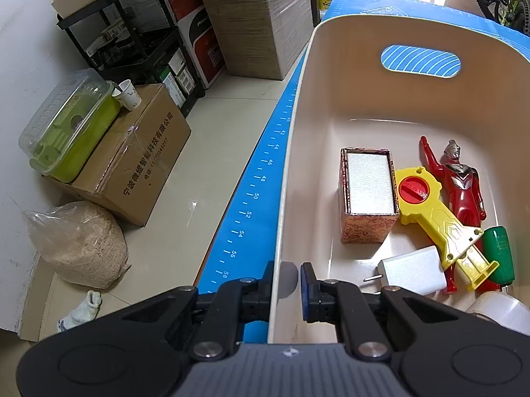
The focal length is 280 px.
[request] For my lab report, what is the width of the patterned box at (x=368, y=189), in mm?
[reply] Around 38mm across.
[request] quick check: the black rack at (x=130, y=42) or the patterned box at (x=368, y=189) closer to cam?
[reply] The patterned box sits closer.
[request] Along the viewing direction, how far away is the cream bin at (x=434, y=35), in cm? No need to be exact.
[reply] Its depth is about 20cm.
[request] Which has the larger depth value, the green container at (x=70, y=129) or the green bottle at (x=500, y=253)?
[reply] The green container, by depth.
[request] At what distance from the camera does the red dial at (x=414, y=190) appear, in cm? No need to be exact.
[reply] About 21cm from the camera.
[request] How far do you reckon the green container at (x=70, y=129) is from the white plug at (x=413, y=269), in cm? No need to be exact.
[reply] That's roughly 84cm.
